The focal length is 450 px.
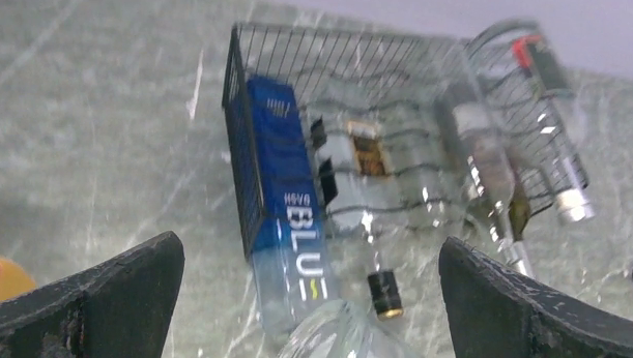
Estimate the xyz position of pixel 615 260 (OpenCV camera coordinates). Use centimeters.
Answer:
(44.3, 12.0, 64.3)

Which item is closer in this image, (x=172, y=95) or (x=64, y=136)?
(x=64, y=136)

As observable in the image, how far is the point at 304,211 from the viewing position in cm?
45.5

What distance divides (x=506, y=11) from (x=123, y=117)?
1.919 ft

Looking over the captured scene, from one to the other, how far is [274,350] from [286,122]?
24.4cm

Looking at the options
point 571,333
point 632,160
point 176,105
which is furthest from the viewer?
point 632,160

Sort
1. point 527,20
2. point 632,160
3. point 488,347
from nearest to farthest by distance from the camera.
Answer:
point 488,347
point 527,20
point 632,160

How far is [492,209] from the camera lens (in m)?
0.43

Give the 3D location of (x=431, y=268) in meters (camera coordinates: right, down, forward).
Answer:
(0.143, 0.112, 0.552)

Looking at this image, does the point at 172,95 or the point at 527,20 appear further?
the point at 172,95

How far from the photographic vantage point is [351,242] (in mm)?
539

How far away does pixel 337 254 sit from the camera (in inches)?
20.72

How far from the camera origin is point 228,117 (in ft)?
1.77

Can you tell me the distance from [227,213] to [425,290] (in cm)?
25.4

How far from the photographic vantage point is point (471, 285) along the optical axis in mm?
115

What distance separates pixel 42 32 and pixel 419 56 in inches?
17.59

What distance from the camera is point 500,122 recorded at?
47.8cm

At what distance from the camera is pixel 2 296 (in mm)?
279

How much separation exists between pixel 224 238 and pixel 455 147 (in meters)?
0.27

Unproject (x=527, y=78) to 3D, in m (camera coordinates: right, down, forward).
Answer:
(0.221, -0.106, 0.462)

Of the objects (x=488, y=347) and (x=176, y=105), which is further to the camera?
(x=176, y=105)

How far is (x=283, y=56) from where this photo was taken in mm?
626

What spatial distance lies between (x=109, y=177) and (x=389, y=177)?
1.005 feet
